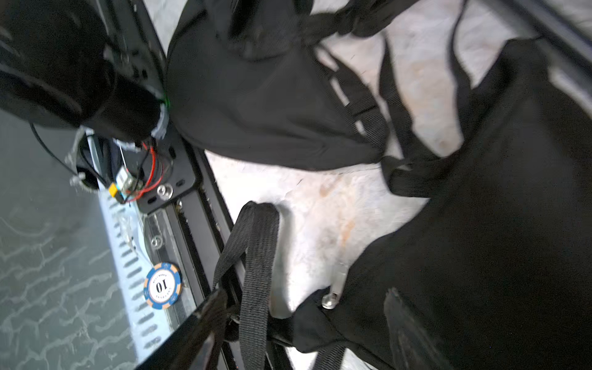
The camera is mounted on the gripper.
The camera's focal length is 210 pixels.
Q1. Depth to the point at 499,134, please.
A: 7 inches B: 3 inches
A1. A

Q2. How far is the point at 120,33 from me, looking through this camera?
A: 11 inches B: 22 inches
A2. A

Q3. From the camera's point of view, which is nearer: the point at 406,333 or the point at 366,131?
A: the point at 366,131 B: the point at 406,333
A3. B

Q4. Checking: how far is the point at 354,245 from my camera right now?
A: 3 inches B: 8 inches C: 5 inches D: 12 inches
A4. B

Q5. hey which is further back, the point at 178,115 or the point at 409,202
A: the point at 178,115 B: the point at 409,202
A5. A

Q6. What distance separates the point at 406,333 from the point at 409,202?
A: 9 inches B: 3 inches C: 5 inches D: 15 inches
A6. C

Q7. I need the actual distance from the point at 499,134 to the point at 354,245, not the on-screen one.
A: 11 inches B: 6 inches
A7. B

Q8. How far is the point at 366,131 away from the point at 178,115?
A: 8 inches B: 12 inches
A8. A

